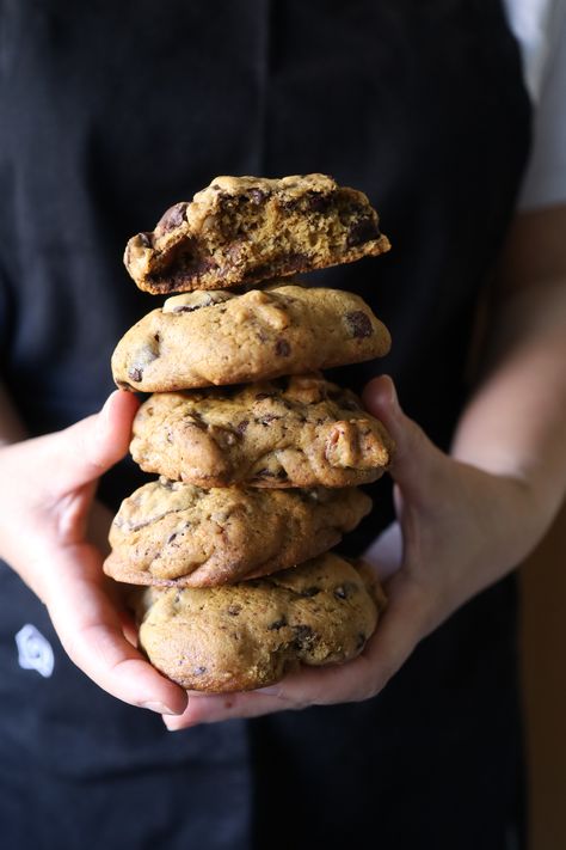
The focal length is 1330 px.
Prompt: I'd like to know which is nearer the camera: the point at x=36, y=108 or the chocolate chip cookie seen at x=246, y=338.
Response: the chocolate chip cookie seen at x=246, y=338

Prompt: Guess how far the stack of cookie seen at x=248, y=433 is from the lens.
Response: 45.2 cm

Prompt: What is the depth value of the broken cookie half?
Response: 45.3 cm

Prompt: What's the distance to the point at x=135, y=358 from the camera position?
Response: 45.1 cm

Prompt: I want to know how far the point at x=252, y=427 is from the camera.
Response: 45.3 cm

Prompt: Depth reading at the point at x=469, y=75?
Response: 61.1 cm

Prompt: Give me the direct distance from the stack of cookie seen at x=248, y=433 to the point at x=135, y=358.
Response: 4.6 cm

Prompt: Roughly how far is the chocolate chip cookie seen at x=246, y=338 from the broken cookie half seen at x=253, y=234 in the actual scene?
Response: 4.1 cm

